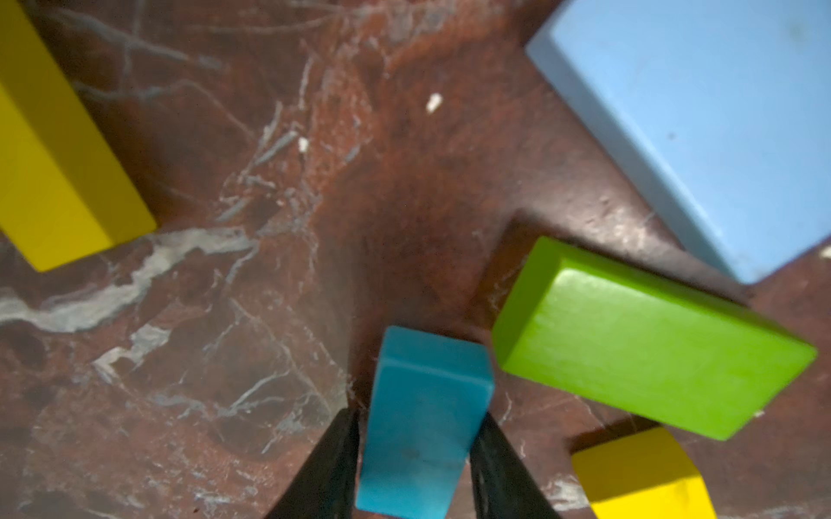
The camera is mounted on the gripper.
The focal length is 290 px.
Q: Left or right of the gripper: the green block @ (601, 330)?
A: The green block @ (601, 330)? right.
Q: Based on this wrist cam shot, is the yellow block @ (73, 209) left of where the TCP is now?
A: yes
